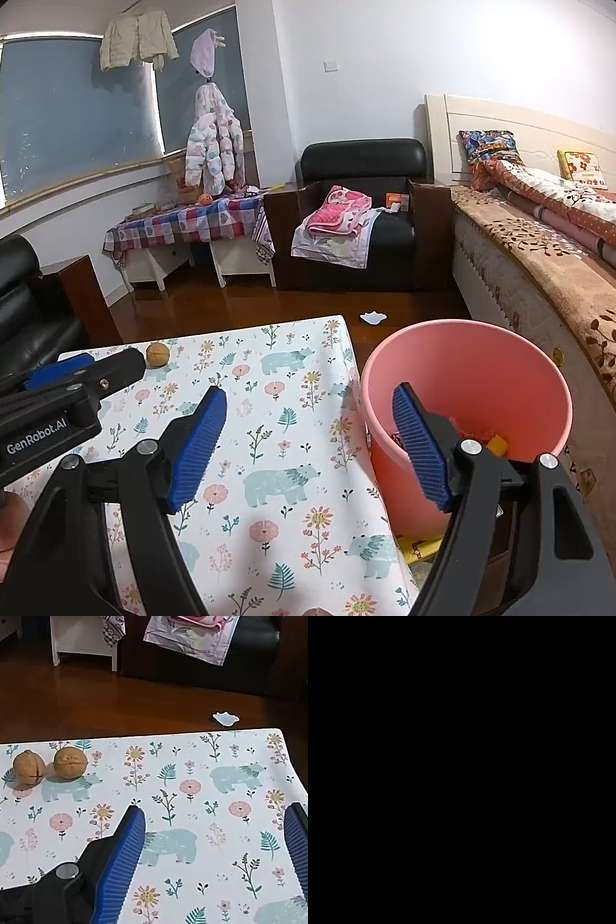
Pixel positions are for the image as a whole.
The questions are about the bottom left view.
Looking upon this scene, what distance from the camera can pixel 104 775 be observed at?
343 millimetres

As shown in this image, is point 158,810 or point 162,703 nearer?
point 158,810

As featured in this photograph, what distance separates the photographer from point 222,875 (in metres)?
0.26

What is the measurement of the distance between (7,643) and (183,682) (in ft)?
4.51

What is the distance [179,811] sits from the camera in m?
0.31

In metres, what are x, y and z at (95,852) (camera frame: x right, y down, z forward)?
(-0.019, 0.027, 0.097)

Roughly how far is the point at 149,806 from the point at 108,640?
1.28m

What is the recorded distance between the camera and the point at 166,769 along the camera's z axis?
352 mm

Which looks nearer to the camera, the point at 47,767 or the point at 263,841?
the point at 263,841

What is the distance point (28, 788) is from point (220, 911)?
230mm

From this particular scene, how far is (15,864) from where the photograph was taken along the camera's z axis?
25.8 centimetres

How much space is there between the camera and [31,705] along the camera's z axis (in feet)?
4.48

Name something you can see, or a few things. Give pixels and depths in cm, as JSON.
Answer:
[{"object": "white scrap", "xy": [226, 718], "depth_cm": 129.6}, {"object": "bear-and-flower cloth", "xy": [180, 774], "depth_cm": 34.8}]

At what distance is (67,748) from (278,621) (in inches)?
50.52

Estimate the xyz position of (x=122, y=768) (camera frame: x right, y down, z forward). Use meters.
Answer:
(-0.035, -0.001, 0.351)

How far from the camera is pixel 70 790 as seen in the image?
325 millimetres

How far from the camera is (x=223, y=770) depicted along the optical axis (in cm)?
35.3
